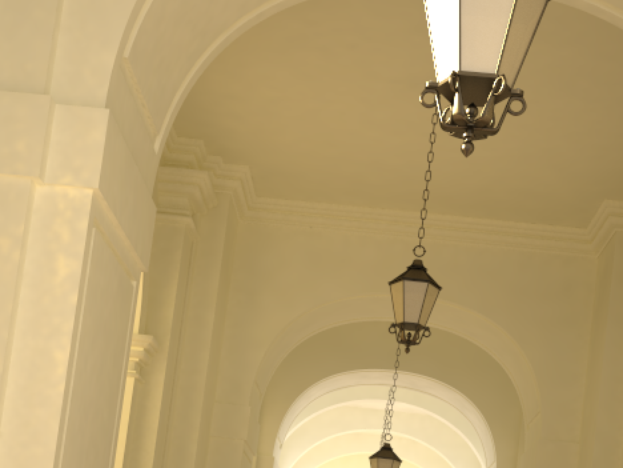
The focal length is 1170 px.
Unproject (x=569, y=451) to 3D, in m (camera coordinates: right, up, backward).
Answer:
(3.12, -2.58, -14.01)

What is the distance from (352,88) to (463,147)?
745cm

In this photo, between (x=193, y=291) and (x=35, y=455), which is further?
(x=193, y=291)

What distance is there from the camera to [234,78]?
1194cm

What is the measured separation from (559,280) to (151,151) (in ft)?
27.5

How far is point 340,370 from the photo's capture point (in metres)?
19.0

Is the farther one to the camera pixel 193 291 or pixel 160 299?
pixel 193 291

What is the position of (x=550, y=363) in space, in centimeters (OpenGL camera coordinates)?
(292, -156, -1440)

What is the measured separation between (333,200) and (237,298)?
1.67 meters

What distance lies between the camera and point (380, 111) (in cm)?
1227

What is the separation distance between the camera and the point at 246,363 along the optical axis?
14.5m

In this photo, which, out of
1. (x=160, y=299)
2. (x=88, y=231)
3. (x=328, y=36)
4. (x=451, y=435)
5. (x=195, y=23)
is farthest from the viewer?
(x=451, y=435)

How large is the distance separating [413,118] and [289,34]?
1906 millimetres

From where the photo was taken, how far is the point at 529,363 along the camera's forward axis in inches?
570

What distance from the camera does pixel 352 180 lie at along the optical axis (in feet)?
46.3

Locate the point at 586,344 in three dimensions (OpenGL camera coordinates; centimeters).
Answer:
(336, -134, -1446)

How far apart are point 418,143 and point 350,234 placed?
240 cm

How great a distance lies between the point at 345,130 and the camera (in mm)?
12789

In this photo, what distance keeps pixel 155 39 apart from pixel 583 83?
17.8 feet

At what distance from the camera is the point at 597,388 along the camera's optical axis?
44.2 ft

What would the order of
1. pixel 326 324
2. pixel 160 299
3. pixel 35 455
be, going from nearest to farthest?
pixel 35 455 → pixel 160 299 → pixel 326 324

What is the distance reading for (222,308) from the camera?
567 inches

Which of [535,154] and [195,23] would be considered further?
[535,154]
